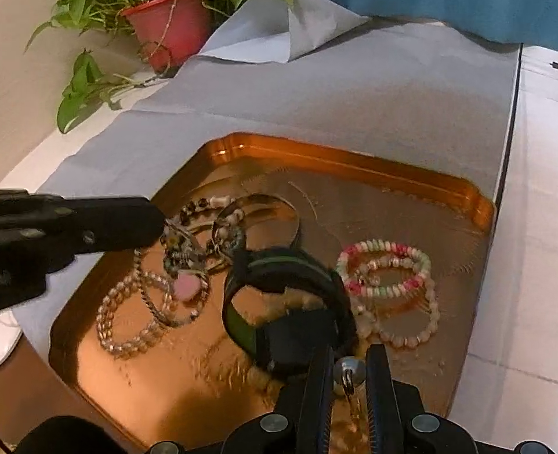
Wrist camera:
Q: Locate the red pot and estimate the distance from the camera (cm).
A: (171,20), 47 cm
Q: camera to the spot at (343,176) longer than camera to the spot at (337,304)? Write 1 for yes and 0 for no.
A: 1
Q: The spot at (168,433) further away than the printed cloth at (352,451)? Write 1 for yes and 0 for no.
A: Not visible
